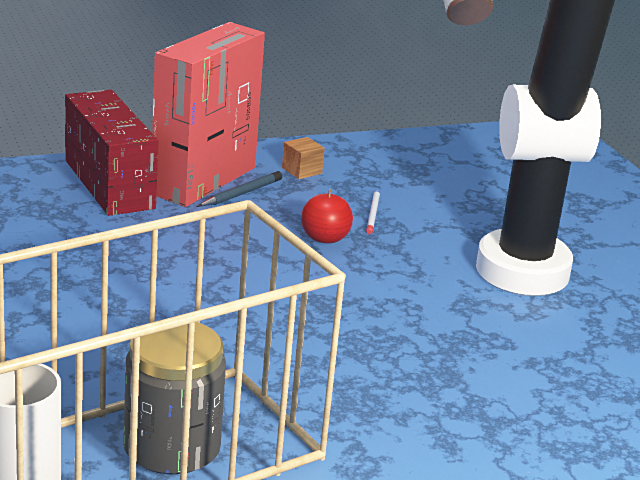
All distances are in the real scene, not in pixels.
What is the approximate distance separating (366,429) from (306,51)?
3.03 meters

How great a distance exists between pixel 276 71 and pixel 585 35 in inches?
106.69

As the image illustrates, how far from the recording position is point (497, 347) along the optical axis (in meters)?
1.47

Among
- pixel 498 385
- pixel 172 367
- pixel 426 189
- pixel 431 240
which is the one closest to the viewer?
pixel 172 367

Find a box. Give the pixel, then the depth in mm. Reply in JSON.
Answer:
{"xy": [206, 111], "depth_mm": 1668}

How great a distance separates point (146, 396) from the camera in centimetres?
119.3

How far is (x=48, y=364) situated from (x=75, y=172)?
436 mm

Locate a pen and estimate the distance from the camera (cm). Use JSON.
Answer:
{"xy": [373, 213], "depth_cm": 171.0}

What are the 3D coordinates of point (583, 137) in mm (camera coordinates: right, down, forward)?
(286, -111, 1498)

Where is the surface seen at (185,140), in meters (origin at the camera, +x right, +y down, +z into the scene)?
(-0.162, -0.120, 1.657)

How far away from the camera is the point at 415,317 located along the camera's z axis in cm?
151.2

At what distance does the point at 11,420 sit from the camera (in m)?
1.12

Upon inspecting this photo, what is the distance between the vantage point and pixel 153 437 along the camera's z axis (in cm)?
121.0

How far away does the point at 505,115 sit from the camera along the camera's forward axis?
5.058 feet

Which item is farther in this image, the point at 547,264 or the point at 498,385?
the point at 547,264

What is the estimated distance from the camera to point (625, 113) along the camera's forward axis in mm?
4030

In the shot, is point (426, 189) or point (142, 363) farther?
point (426, 189)

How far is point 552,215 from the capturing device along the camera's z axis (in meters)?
1.55

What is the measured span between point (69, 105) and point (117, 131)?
11.4 cm
